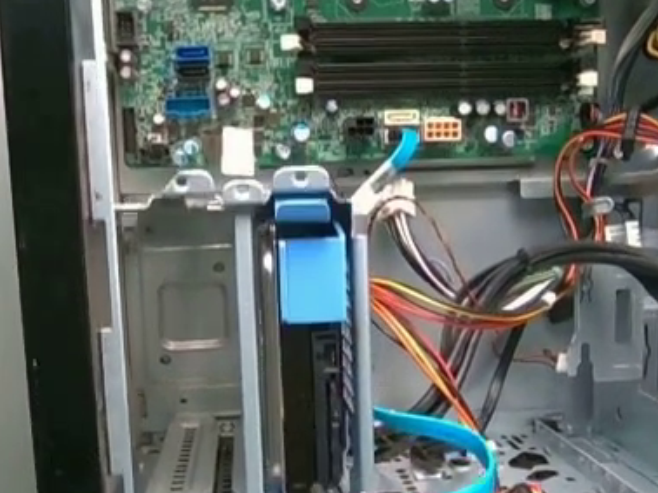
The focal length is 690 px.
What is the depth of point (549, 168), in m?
0.369
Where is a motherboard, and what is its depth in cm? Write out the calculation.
Position in the image: (312, 11)
Edges: (115, 19), (594, 19)
Size in the image = 594 - 115 = 479 px
Actual size ≈ 24.0 cm
Depth = focal length · actual size / size in the image = 690 · 24.0 / 479 = 34.6 cm
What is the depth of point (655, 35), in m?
0.335
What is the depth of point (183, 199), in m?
0.215
